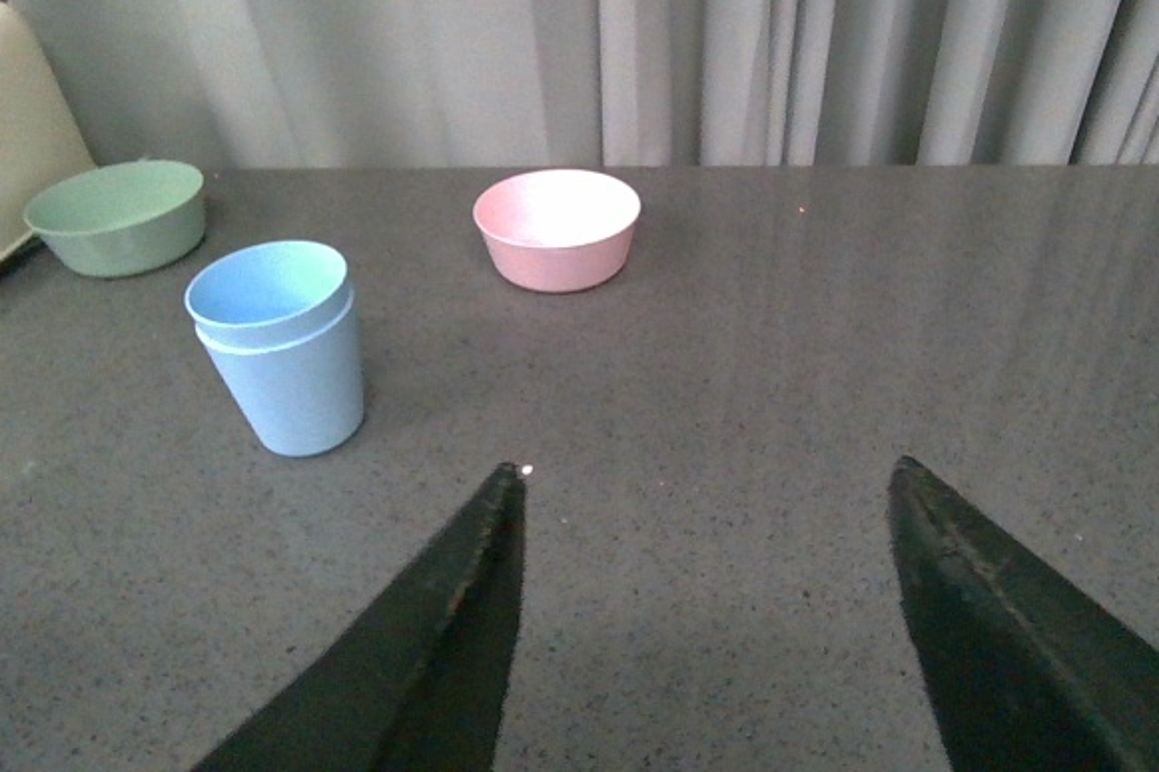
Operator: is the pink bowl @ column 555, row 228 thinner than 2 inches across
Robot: No
